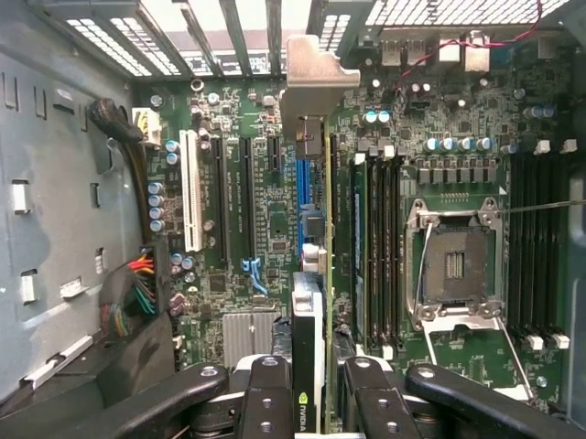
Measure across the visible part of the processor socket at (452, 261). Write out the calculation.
Actual span: about 8.1 cm
Endpoints: (452, 210), (454, 314)
Span in the image = sqrt((454 - 452)^2 + (314 - 210)^2) = 104 px
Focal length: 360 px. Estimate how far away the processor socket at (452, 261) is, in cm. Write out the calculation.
Distance from the camera = focal length * actual span / span in the image = 360 * 8.1 / 104 = 28.0 cm
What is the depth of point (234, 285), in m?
0.28
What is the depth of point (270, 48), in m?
0.22
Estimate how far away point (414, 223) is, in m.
0.27
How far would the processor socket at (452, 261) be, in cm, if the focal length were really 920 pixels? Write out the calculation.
Distance from the camera = focal length * actual span / span in the image = 920 * 8.1 / 104 = 71.7 cm
